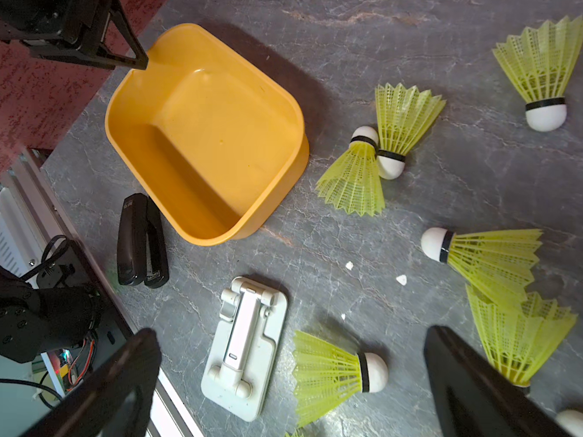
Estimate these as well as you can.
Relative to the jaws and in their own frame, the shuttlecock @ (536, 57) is twenty centimetres right, six centimetres up and twenty centimetres forward.
